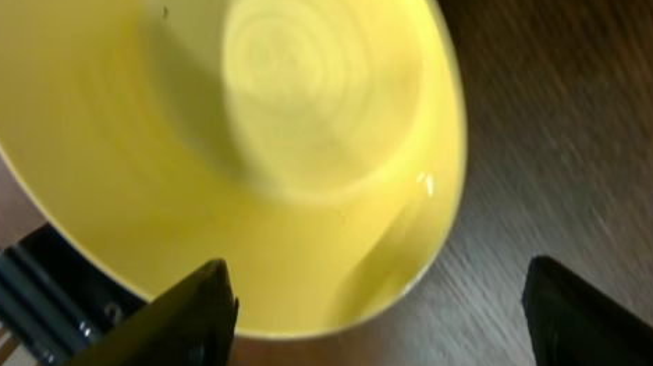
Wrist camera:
The horizontal offset in the image from the tool tip to the yellow bowl at [205, 43] is 0.05 m to the left.
Looking through the wrist camera, the vertical separation between the gripper's forward line and the yellow bowl at [205, 43] is 0.03 m up.
The yellow bowl at [205, 43] is at a depth of 0.14 m.
